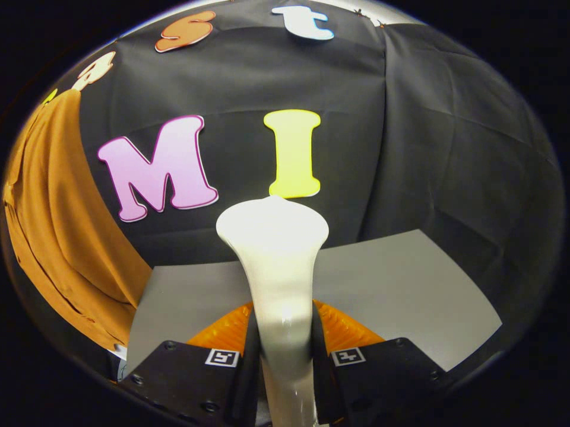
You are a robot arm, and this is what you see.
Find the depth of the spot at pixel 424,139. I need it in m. The camera's distance to the spot at pixel 424,139 comes out to 0.492 meters.
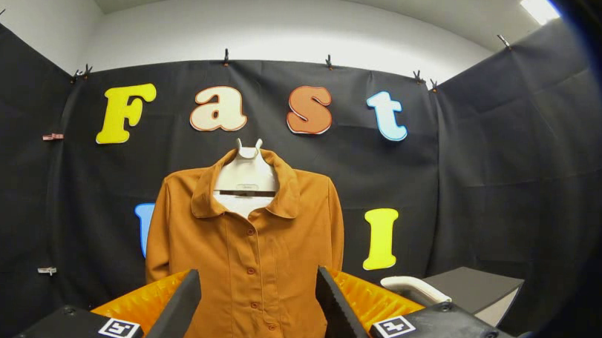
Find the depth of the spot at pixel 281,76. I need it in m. The camera's distance to the spot at pixel 281,76 comes out to 1.049 meters.
